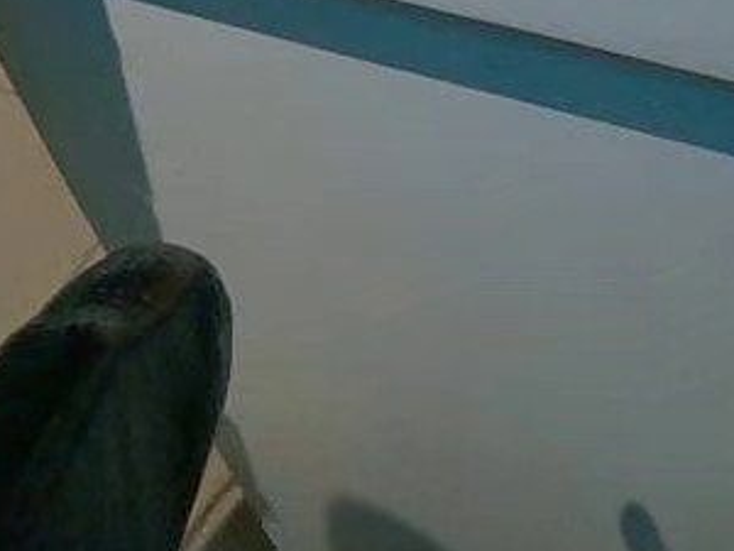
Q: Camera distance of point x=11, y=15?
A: 36 centimetres
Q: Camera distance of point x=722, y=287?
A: 27 centimetres
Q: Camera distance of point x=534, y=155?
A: 27 centimetres
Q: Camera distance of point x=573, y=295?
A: 31 centimetres
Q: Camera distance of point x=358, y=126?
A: 30 centimetres
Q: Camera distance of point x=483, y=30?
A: 24 centimetres
